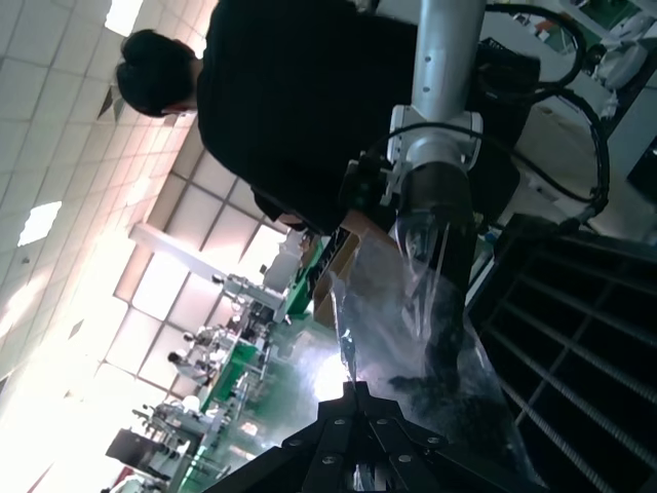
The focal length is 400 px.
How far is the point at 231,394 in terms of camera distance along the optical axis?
6.796 m

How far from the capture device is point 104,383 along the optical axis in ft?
23.102

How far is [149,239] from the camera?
279.87 inches

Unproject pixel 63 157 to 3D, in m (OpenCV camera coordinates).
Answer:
(-2.864, -0.944, 4.333)

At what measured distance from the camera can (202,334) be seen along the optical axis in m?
6.912

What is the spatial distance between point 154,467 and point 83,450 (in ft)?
7.947

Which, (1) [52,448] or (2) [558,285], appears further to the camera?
(1) [52,448]

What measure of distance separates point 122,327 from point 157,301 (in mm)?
730

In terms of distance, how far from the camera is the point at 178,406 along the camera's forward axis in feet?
22.414

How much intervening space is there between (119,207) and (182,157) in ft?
5.149

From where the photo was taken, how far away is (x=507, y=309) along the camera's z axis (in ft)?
1.695

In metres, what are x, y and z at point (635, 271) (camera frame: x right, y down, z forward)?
(0.288, 0.025, 0.371)

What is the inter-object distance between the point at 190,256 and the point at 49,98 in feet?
12.543

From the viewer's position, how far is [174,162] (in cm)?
730.8

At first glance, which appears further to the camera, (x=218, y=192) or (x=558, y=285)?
(x=218, y=192)

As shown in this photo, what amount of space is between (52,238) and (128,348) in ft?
9.785

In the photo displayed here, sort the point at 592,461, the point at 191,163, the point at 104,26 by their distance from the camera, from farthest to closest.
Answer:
1. the point at 191,163
2. the point at 104,26
3. the point at 592,461

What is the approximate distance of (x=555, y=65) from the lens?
145.1 cm

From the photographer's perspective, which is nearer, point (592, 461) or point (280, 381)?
point (592, 461)

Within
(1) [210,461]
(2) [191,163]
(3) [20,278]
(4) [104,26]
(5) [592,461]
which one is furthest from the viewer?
(2) [191,163]

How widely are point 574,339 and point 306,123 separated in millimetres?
593

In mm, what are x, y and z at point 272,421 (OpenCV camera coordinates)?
(-684, 2237, 5073)

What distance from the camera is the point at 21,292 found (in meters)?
4.906
